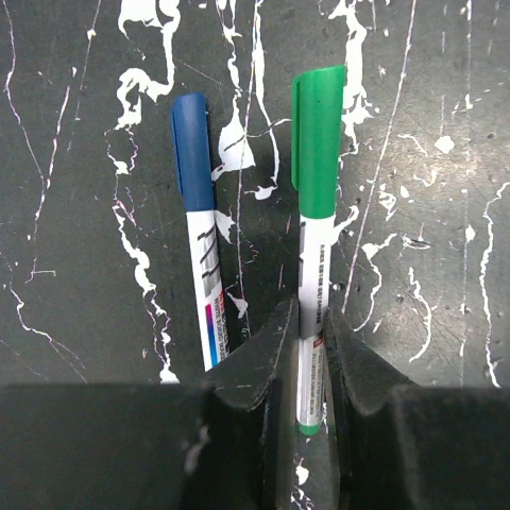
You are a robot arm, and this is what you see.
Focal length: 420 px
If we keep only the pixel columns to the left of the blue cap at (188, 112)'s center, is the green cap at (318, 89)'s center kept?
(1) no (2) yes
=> (1) no
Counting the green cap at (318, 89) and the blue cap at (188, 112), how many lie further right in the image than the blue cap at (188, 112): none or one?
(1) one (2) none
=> (1) one
